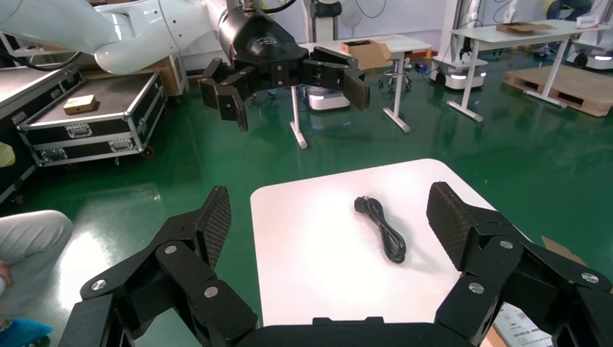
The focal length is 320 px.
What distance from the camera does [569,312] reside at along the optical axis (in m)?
0.085

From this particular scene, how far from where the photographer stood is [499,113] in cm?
304.9

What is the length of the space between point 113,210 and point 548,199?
280.0 cm

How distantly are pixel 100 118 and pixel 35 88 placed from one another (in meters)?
0.674

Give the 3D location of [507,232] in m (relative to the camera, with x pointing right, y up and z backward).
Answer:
(0.069, -0.019, -0.108)

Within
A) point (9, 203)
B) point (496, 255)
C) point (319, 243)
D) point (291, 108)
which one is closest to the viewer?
point (496, 255)

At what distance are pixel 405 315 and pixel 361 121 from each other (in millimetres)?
2646

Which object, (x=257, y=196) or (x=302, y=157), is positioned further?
(x=302, y=157)

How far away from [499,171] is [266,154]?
1.753 metres

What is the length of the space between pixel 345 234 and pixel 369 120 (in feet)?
8.165

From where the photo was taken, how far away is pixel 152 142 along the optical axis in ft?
9.463

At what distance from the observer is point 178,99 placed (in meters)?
3.681

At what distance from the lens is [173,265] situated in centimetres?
9.2

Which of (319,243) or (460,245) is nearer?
(460,245)

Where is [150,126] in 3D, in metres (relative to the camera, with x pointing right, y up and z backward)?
(-1.380, 0.446, -2.743)

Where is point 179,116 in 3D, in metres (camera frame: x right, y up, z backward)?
(-1.378, 0.645, -3.358)

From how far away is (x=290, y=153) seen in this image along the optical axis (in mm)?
2610

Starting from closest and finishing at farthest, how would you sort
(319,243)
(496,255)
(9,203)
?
1. (496,255)
2. (319,243)
3. (9,203)

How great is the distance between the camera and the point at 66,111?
235.0 centimetres

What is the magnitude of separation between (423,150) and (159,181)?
6.772 ft

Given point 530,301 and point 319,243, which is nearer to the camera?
point 530,301

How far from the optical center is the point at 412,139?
2713mm

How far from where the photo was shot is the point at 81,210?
2085 millimetres
